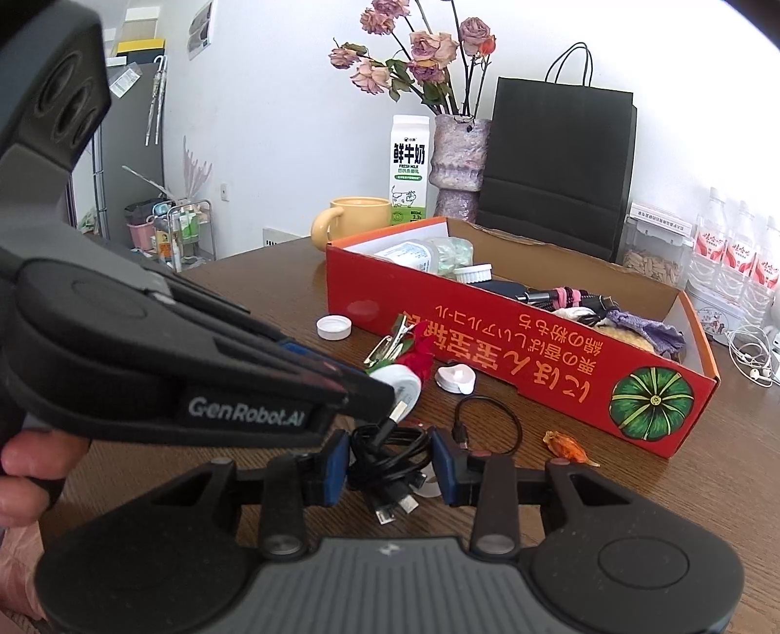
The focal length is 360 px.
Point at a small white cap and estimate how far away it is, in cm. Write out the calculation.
Location: (334, 326)
Edge pixels: (317, 327), (351, 327)
Size in pixels = 351 - 317 = 34 px
True size: about 3.0 cm
Depth = focal length * true size / size in pixels = 360 * 3.0 / 34 = 31.8 cm
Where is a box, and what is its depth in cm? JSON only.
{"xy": [561, 364], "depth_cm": 22.5}
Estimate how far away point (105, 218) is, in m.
1.920
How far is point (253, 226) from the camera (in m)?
1.401
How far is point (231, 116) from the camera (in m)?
1.258
